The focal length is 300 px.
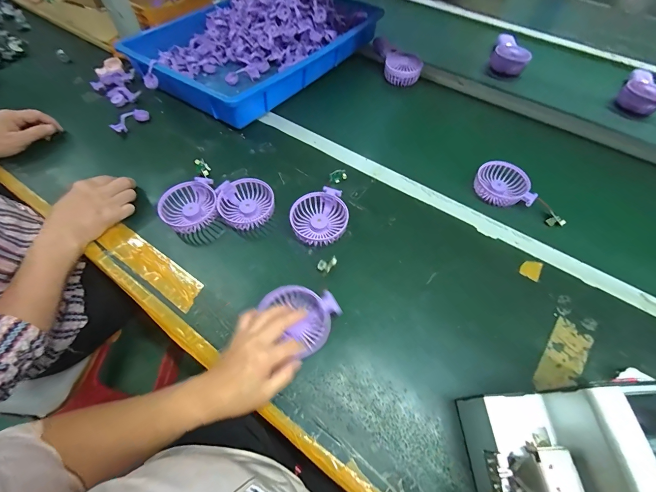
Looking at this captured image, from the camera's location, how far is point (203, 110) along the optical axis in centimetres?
61.8

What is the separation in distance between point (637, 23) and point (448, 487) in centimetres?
149.0

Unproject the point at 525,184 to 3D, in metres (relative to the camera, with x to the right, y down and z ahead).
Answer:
(0.354, -0.110, 0.534)

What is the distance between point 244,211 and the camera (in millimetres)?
493

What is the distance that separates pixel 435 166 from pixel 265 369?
2.507 feet

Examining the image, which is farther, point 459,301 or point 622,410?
point 459,301

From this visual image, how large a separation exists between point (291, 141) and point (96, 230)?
361 mm

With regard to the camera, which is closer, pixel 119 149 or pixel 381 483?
pixel 381 483

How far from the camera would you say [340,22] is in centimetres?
74.6

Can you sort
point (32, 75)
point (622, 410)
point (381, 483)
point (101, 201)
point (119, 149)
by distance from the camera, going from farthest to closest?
1. point (32, 75)
2. point (119, 149)
3. point (101, 201)
4. point (381, 483)
5. point (622, 410)

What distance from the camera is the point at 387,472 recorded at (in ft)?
1.08

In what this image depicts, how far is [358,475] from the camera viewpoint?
0.33 m

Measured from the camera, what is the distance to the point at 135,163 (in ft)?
1.96

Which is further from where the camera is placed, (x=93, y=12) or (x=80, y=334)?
(x=93, y=12)

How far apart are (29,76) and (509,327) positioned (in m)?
1.13

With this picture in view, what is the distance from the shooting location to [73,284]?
0.54m

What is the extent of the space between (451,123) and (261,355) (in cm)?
77.5

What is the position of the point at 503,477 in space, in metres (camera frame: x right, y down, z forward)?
(0.158, 0.208, 0.268)

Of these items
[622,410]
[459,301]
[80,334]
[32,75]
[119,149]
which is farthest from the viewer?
[32,75]

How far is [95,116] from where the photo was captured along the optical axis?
2.100ft

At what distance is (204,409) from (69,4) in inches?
44.94

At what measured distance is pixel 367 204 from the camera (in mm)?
510

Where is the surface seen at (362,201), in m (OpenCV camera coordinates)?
(0.060, -0.076, 0.513)
